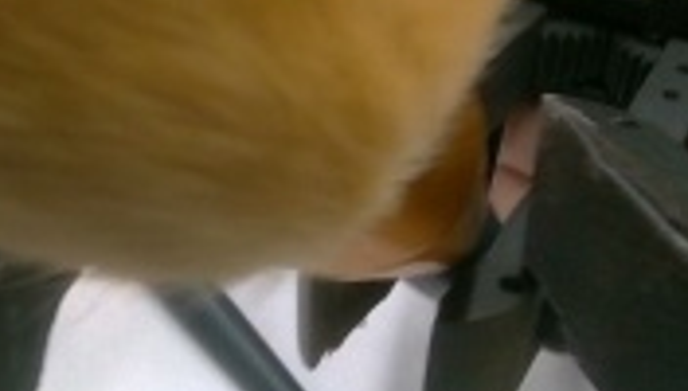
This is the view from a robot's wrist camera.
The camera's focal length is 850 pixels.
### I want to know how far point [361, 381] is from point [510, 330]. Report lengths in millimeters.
Somewhere around 175mm.

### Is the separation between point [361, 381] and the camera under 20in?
Yes.

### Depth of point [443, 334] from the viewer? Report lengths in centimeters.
Roughly 11.1cm.

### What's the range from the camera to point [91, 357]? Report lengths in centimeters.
Roughly 25.1cm.

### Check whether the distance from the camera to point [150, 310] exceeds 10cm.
Yes.

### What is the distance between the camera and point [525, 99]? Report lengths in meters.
Approximately 0.191m.

